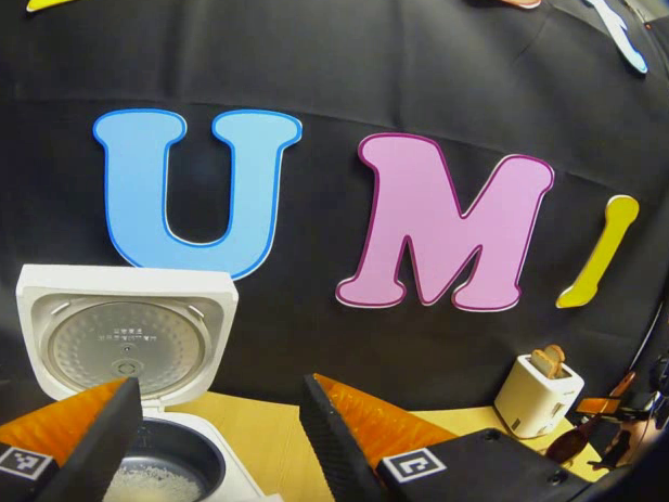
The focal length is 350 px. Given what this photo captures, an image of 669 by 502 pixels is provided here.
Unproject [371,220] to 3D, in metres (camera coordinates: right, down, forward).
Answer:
(0.058, -0.051, 0.532)

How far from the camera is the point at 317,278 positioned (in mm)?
562

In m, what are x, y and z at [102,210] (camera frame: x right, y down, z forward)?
(-0.385, -0.074, 0.481)

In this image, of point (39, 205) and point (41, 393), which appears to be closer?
point (39, 205)

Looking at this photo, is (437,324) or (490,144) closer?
(490,144)

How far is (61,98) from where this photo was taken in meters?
0.405

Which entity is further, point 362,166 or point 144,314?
point 362,166

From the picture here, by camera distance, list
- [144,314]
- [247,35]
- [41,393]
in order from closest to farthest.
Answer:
[144,314], [247,35], [41,393]

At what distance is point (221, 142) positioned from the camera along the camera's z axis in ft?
1.550

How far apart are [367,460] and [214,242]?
48.7 centimetres

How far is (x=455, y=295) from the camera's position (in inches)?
23.26

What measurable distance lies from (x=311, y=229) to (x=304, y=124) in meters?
0.181

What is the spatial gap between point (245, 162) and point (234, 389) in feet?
1.738

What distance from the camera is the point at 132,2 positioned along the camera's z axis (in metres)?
0.380

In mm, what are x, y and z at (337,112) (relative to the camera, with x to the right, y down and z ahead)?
(16, -229, 479)

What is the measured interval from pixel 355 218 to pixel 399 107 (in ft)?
0.672

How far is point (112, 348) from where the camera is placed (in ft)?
1.082

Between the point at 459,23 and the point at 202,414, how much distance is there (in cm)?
97.4

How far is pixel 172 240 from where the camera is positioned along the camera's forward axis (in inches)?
20.13

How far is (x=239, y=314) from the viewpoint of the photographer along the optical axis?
1.902ft

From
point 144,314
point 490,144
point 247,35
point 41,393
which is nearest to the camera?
point 144,314

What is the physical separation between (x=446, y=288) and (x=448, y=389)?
0.996 feet

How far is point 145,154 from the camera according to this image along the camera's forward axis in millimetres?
460
